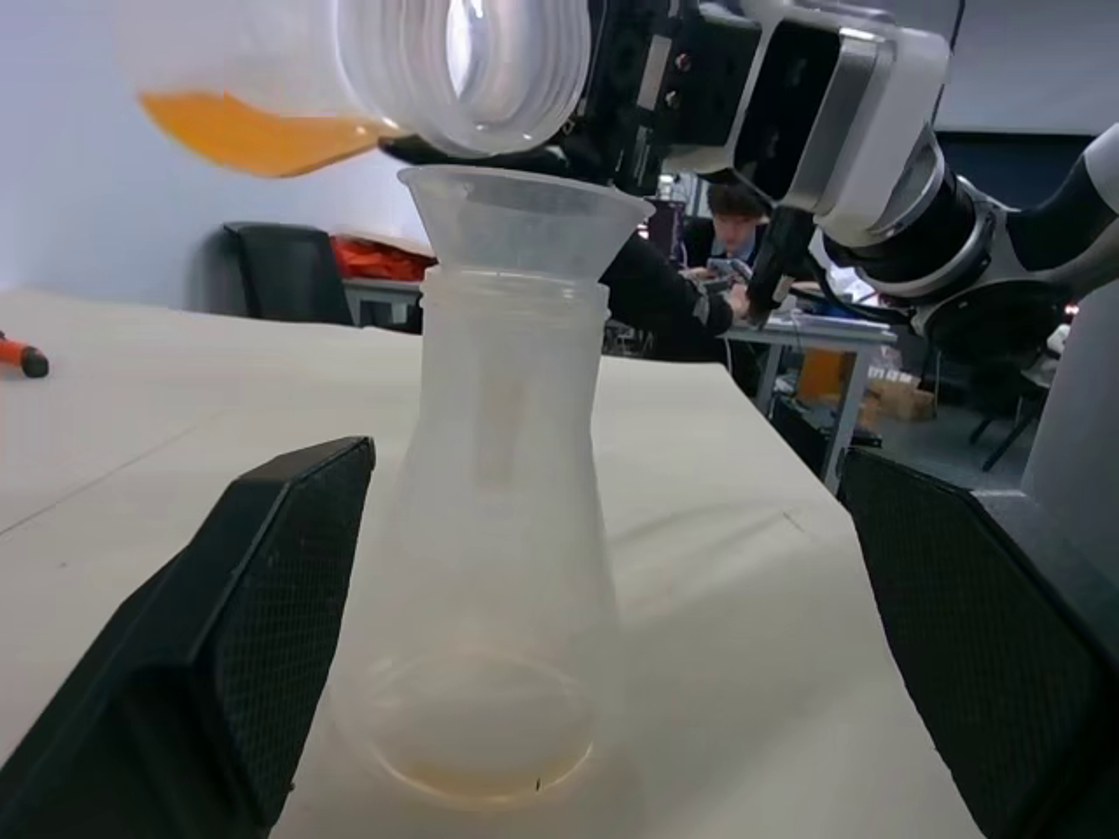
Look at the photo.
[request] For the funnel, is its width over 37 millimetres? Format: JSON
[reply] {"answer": false}
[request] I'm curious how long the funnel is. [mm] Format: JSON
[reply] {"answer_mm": 44}
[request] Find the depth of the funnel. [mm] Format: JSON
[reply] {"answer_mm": 131}
